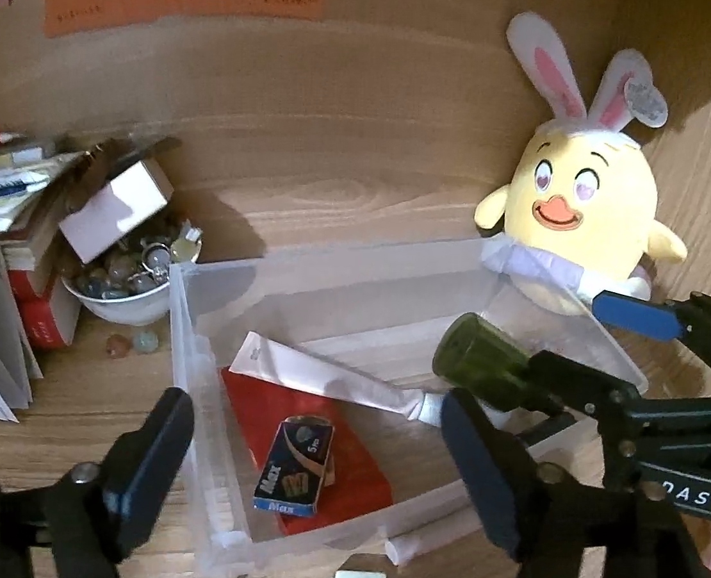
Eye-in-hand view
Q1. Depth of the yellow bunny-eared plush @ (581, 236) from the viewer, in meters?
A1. Around 0.28 meters.

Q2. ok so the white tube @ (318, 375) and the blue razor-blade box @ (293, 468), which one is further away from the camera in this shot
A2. The white tube.

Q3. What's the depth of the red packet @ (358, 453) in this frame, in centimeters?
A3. Around 19 centimeters.

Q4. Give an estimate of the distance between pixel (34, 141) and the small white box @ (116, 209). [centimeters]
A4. Around 10 centimeters.

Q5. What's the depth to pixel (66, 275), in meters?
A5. Around 0.22 meters.

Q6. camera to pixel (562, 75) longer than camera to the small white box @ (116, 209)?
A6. Yes.

